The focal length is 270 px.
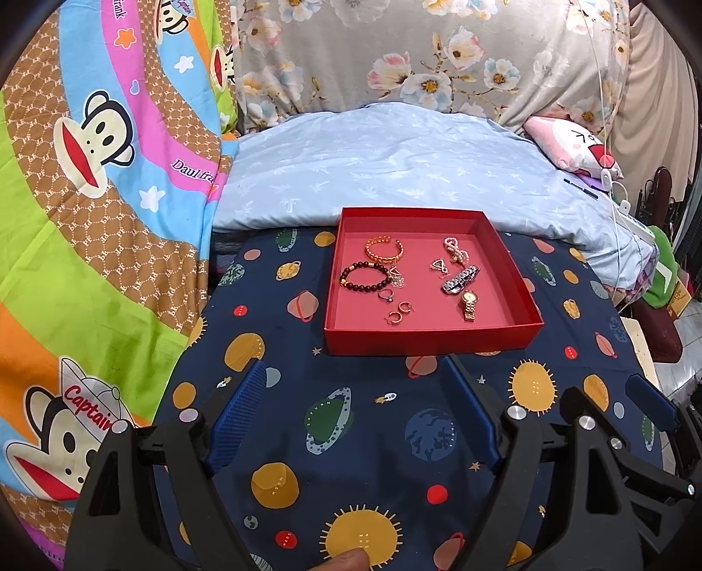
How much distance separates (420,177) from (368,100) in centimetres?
69.1

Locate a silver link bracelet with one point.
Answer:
(460, 280)

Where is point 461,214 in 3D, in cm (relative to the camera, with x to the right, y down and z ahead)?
(18.3, -11.8, 41.3)

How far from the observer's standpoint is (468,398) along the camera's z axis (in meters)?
0.083

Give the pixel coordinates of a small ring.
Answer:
[387, 297]

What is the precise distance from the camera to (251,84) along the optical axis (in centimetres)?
84.6

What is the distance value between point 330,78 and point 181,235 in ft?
2.984

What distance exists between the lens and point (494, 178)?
0.560m

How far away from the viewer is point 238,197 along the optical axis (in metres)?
0.492

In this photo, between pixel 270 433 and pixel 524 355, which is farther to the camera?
pixel 524 355

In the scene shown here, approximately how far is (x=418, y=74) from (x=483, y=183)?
2.225 ft

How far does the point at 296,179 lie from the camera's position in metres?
0.532

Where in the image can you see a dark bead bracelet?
(363, 277)

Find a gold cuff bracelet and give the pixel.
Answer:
[383, 249]

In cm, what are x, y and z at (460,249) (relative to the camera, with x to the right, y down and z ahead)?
(17.8, -5.8, 41.0)

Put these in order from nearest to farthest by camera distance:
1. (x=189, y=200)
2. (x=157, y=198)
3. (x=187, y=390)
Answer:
1. (x=187, y=390)
2. (x=157, y=198)
3. (x=189, y=200)

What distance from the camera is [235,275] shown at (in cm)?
39.8

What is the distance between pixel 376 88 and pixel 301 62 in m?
0.330

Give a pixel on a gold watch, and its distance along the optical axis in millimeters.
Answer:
[468,304], 313 millimeters

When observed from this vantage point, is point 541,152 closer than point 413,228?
No

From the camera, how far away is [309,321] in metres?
0.326

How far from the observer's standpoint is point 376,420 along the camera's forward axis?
236 mm

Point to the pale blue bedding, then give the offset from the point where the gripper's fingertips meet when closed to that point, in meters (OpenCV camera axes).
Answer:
(386, 167), offset (0.081, -0.303, 0.441)
